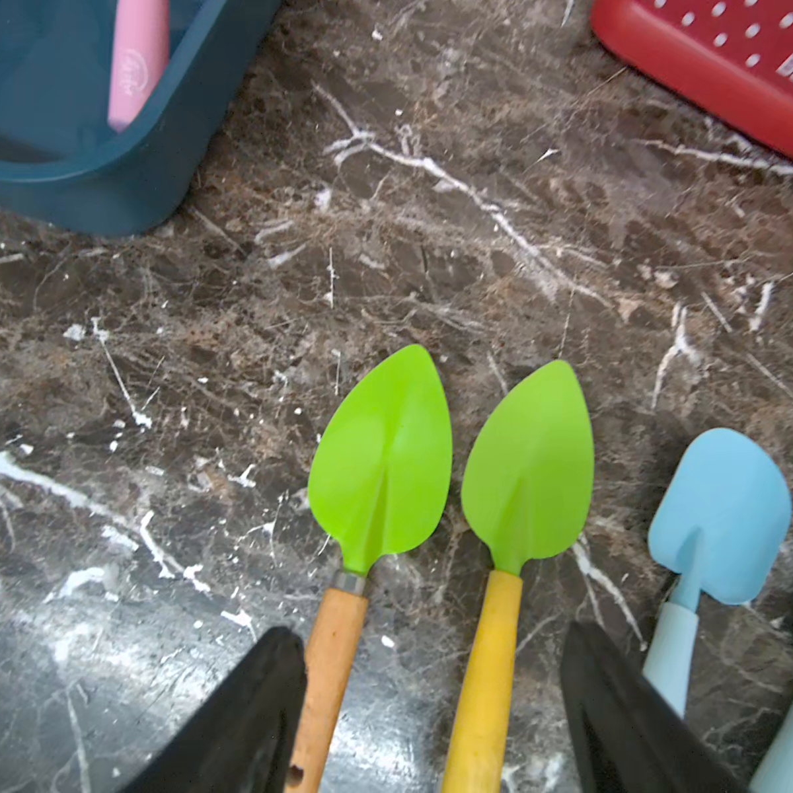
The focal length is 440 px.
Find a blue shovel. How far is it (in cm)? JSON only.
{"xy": [723, 516], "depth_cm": 24.7}
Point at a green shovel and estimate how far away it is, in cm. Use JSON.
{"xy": [384, 453], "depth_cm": 23.7}
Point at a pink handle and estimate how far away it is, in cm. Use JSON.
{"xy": [142, 26], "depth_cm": 22.5}
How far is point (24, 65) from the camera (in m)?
0.25
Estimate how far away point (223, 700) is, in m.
0.07
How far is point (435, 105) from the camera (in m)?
0.29
